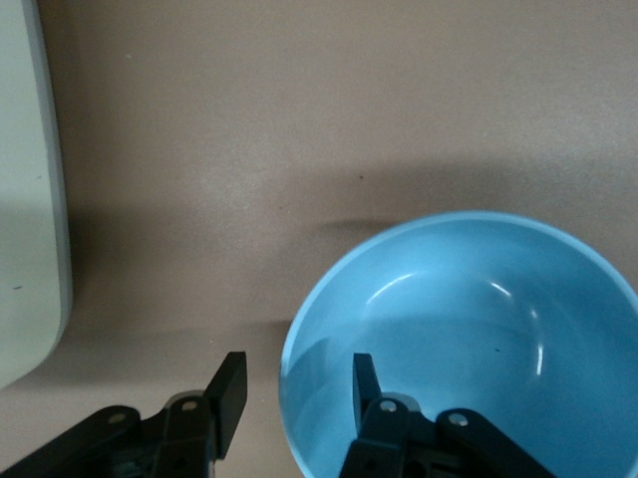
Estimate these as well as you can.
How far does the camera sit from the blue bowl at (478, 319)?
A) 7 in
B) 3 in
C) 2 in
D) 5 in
A

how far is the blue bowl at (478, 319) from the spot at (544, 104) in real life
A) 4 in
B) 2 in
A

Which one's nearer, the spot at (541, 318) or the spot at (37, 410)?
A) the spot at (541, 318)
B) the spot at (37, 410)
A

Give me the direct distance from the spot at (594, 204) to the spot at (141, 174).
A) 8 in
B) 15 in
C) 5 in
A

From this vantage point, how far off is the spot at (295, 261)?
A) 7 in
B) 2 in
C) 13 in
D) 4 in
A

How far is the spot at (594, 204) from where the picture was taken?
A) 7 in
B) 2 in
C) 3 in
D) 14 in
A

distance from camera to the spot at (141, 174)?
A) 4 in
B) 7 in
B

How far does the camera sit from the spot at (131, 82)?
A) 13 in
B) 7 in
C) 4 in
B

